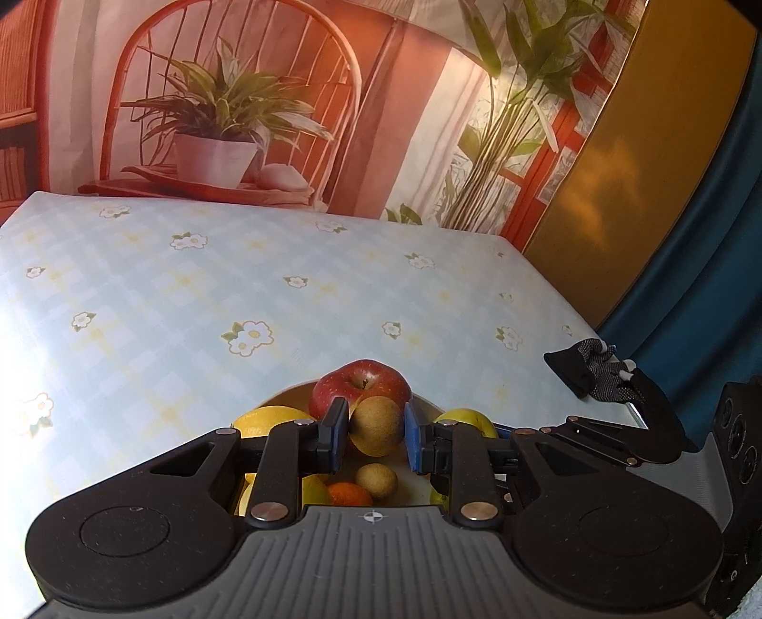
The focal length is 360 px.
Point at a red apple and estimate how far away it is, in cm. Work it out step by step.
Location: (355, 381)
Opposite edges: (312, 392), (406, 382)
Size in the image = √((406 − 312)² + (392 − 382)²) = 95 px
Physical size ≈ 6.2 cm
Distance from the camera = focal length × physical size ÷ size in the image = 360 × 6.2 ÷ 95 = 23.5 cm
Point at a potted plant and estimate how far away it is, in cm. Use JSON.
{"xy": [223, 119], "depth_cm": 44.8}
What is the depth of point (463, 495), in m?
0.07
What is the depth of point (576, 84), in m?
0.52
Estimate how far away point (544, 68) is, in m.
0.49
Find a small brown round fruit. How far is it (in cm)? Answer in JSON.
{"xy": [376, 428], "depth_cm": 13.6}
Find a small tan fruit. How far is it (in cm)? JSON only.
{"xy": [376, 478], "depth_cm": 20.5}
